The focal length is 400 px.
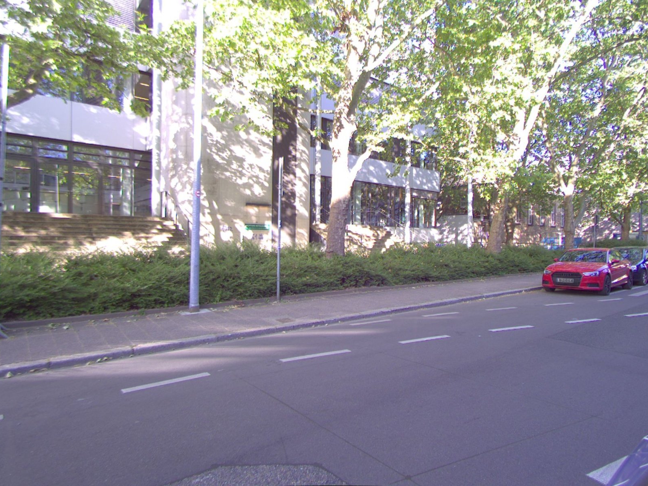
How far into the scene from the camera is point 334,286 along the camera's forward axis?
10597 millimetres

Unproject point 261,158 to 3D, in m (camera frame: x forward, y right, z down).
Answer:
(18.21, -2.82, -3.69)

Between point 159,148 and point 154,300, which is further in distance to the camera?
point 159,148

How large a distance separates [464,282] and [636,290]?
5174 mm

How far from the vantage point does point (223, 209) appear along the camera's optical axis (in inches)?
674

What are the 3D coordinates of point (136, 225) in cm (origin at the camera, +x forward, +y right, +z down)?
(1516, -698, -64)

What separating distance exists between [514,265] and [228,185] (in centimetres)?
1254

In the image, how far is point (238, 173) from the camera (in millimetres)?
17556

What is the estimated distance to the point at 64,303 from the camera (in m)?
7.01

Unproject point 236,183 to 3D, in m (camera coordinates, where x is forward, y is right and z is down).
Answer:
(17.49, -3.80, -2.47)

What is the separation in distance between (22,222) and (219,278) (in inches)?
332

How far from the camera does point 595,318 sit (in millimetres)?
7883

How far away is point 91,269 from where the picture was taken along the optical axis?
7.93 metres

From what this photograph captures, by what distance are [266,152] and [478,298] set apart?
11.4 metres

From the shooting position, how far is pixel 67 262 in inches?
322

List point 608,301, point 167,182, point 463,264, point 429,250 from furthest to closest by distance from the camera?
1. point 167,182
2. point 429,250
3. point 463,264
4. point 608,301

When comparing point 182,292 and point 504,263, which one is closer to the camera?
point 182,292

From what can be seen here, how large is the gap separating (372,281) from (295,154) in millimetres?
9709

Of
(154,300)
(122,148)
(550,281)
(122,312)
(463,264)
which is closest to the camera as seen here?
(122,312)

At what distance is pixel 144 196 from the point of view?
71.4 feet

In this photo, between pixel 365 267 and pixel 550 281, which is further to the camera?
pixel 550 281

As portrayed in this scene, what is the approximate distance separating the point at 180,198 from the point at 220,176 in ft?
6.12

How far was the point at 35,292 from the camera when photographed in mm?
6591
